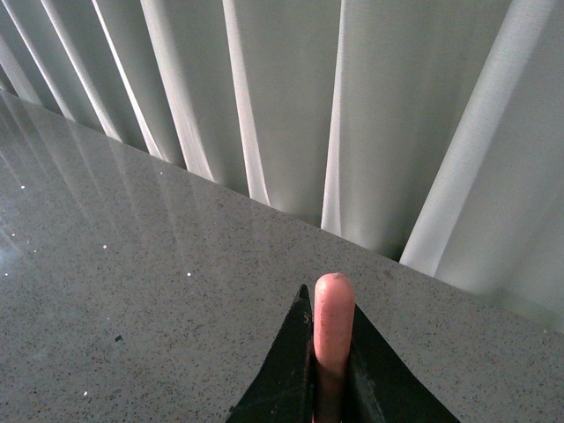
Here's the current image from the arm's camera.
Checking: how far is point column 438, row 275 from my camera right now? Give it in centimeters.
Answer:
In this image, the depth of point column 438, row 275 is roughly 43.1 cm.
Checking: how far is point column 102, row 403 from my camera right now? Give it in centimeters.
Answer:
In this image, the depth of point column 102, row 403 is roughly 34.7 cm.
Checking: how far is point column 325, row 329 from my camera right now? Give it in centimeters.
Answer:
In this image, the depth of point column 325, row 329 is roughly 7.2 cm.
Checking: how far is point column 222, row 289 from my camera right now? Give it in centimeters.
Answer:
In this image, the depth of point column 222, row 289 is roughly 44.3 cm.
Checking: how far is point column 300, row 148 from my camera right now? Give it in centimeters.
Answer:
In this image, the depth of point column 300, row 148 is roughly 46.7 cm.
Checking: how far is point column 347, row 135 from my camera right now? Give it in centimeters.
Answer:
In this image, the depth of point column 347, row 135 is roughly 37.6 cm.
